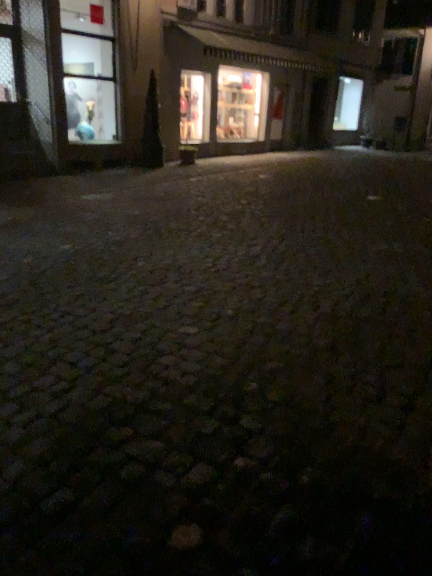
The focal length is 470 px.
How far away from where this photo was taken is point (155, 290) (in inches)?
152

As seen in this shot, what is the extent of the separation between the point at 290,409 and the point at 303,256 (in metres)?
2.62

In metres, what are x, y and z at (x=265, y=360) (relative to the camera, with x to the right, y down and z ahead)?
(0.29, 0.46, 2.75)

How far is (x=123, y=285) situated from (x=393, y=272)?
2.34 m

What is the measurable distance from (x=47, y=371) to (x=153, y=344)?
0.64m

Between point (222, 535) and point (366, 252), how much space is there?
12.0 ft

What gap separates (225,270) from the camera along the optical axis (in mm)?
4305

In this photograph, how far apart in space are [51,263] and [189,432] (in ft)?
10.1

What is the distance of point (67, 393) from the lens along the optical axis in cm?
246

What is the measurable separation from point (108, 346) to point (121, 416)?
779 millimetres

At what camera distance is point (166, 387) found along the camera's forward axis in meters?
2.50

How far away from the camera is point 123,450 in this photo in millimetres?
2025

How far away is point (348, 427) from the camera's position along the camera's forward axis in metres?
2.09

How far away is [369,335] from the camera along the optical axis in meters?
2.97

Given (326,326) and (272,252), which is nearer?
(326,326)

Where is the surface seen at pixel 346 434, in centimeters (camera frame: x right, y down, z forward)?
(57, 67, 206)

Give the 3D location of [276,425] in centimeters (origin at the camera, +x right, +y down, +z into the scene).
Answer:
(28, 65, 213)

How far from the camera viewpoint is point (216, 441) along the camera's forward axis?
2.06m

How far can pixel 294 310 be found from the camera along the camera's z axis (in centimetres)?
340
